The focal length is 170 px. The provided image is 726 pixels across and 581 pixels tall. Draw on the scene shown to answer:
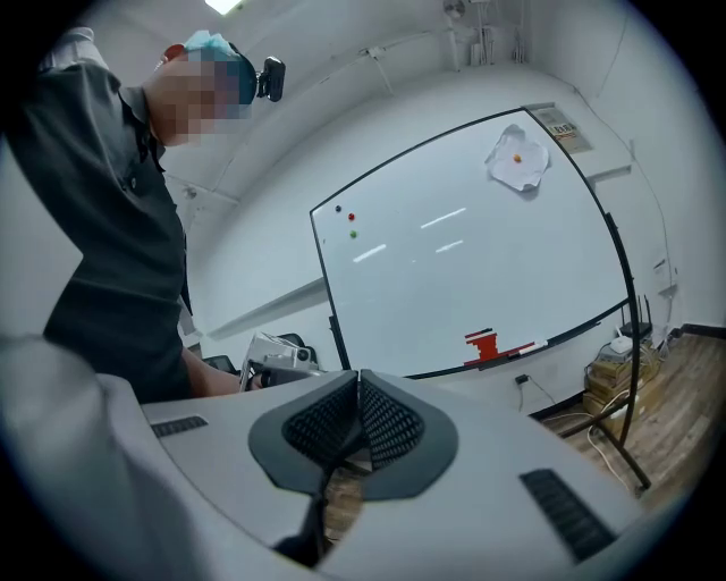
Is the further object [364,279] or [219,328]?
[219,328]

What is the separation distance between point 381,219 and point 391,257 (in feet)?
0.561

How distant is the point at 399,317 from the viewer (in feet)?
2.083

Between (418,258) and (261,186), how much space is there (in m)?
2.267

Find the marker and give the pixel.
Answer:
(532, 346)

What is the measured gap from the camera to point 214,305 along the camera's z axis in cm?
210.8

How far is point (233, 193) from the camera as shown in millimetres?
1837

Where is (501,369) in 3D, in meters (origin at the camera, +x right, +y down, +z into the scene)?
(0.723, 0.427, 0.696)

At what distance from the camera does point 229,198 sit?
6.095 ft

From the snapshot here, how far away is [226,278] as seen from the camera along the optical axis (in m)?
1.980

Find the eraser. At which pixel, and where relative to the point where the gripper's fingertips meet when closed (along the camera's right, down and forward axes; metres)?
(484,344), offset (0.420, 0.140, 0.386)

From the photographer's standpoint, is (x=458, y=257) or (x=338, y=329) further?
(x=338, y=329)

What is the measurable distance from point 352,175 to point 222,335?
2.736m

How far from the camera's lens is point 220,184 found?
1605 mm

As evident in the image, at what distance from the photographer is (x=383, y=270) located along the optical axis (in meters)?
0.673

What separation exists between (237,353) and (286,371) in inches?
98.52

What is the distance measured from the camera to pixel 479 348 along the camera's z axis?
1.637ft

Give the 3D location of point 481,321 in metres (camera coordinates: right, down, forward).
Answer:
(0.400, 0.115, 0.506)

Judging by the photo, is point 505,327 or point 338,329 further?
point 338,329
